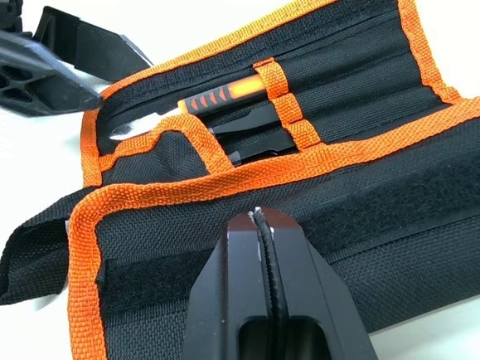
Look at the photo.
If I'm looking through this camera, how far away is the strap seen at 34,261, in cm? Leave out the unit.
11.6
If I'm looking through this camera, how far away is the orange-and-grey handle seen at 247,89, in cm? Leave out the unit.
14.6
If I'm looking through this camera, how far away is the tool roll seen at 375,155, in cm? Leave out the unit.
11.8
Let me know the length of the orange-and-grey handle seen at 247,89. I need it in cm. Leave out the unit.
3.9
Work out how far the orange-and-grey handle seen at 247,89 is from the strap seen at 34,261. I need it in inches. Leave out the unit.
4.4
